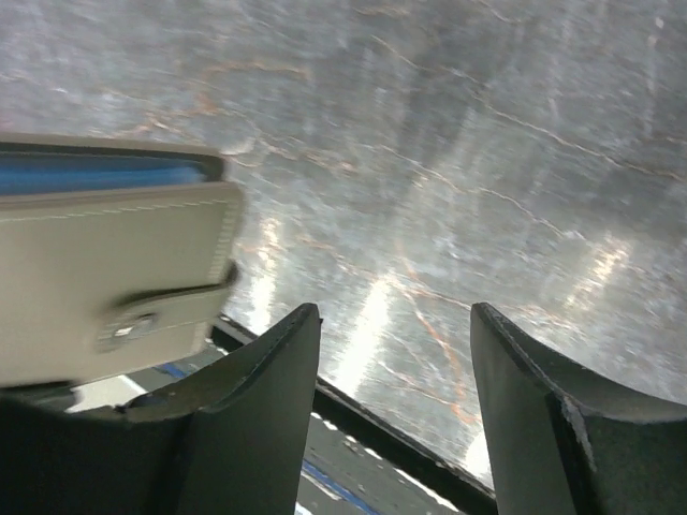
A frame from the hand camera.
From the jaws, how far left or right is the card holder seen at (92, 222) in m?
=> Left: 0.066 m
